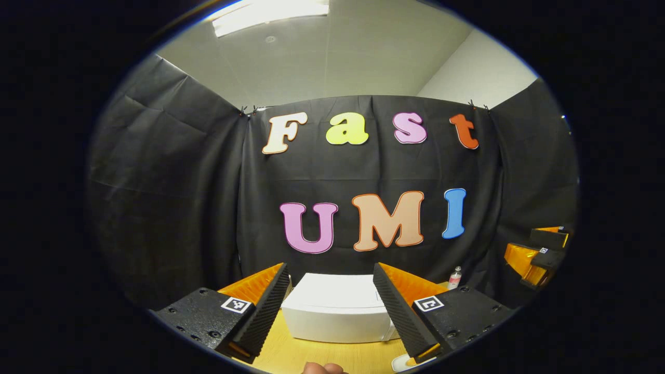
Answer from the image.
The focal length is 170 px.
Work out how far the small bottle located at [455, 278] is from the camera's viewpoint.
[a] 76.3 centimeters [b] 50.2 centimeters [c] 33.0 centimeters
[b] 50.2 centimeters
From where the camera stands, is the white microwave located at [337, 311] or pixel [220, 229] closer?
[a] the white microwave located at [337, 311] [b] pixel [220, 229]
[a] the white microwave located at [337, 311]
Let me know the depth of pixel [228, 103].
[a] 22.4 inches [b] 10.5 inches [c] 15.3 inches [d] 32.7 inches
[d] 32.7 inches
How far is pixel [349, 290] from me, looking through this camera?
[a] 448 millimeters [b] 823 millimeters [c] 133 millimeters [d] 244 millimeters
[a] 448 millimeters
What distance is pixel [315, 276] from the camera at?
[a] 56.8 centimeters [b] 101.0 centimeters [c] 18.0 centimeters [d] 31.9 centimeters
[a] 56.8 centimeters
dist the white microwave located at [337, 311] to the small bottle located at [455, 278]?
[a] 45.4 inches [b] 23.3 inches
[b] 23.3 inches
